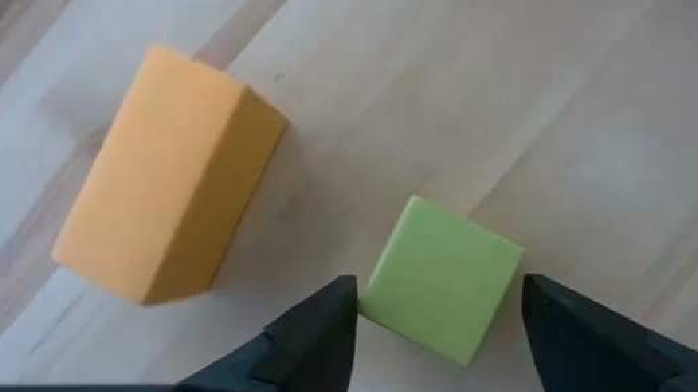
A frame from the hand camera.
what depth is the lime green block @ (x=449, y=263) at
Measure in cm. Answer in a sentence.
The distance from the camera to the lime green block @ (x=449, y=263) comes out to 9.7 centimeters.
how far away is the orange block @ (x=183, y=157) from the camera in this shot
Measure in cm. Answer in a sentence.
The z-distance from the camera to the orange block @ (x=183, y=157) is 10.7 centimeters.
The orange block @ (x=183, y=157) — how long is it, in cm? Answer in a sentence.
From one end to the other, the orange block @ (x=183, y=157) is roughly 6.0 centimeters.
